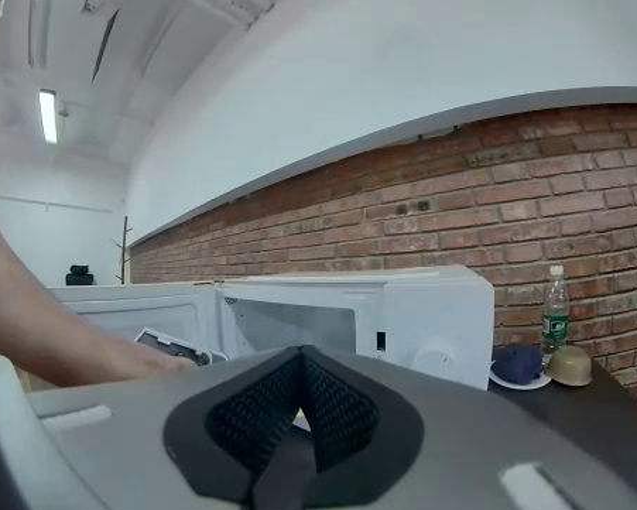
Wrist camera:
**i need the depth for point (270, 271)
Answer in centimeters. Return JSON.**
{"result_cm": 100.6}

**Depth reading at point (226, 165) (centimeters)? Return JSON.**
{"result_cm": 101.7}

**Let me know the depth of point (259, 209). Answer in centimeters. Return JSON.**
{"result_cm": 105.3}

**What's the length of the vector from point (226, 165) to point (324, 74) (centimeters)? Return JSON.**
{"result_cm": 66.1}

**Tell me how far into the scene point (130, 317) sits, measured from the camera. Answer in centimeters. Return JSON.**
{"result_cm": 27.1}

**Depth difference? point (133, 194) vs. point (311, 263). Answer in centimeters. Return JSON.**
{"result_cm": 160.5}

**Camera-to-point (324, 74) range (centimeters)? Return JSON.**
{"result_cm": 68.2}

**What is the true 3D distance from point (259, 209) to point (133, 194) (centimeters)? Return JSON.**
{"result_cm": 293.0}

